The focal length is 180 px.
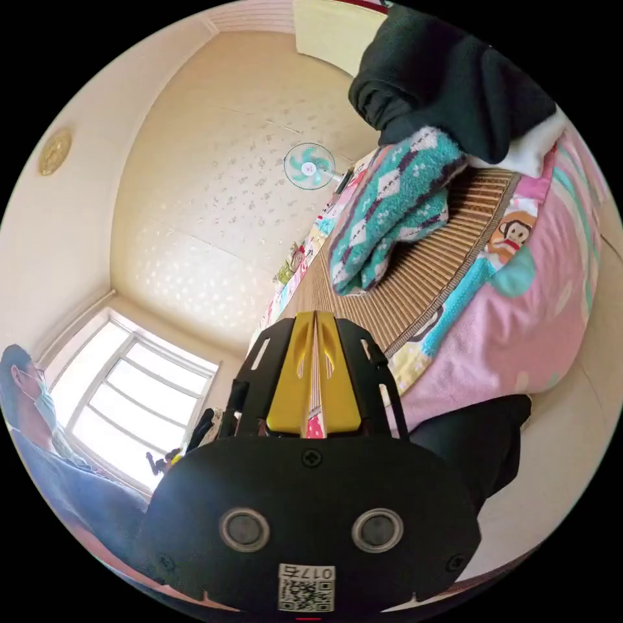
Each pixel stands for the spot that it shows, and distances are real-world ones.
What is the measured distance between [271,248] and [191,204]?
33.99 inches

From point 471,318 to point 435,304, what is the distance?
0.170ft

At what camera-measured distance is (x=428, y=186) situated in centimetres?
14.4

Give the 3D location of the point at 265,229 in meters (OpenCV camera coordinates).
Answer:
(-0.390, -0.744, 1.397)

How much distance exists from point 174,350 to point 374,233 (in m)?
2.405

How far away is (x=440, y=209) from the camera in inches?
6.54

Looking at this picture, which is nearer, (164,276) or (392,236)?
(392,236)

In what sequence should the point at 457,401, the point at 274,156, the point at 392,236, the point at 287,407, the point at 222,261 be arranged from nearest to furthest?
the point at 287,407 → the point at 457,401 → the point at 392,236 → the point at 274,156 → the point at 222,261

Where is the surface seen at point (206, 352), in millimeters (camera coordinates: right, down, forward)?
(-1260, 411, 1944)

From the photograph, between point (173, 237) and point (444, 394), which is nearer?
point (444, 394)

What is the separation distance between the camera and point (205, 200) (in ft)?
3.973

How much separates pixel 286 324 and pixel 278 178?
5.117 ft

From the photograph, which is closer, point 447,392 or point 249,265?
point 447,392

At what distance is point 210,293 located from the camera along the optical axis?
169.9 centimetres

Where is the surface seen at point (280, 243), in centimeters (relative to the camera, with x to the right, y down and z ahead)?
(-26.4, -64.1, 146.9)

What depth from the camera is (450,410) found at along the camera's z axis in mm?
130

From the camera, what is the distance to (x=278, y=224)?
54.36 inches

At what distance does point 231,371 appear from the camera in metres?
1.921

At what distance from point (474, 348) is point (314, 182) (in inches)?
53.31

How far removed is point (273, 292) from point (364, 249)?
5.128ft

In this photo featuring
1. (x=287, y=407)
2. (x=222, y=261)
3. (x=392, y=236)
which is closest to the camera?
(x=287, y=407)

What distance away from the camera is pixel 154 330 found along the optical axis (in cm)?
171.0

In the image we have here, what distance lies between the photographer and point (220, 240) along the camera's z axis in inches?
55.81
